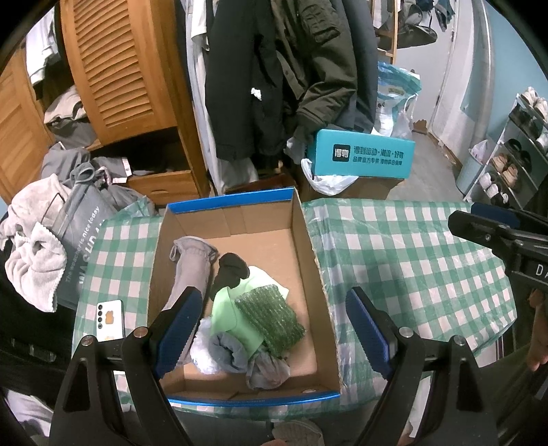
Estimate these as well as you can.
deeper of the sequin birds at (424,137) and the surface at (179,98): Sequin birds not found
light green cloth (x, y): (233,319)
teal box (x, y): (363,156)
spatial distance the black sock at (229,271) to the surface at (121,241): 308mm
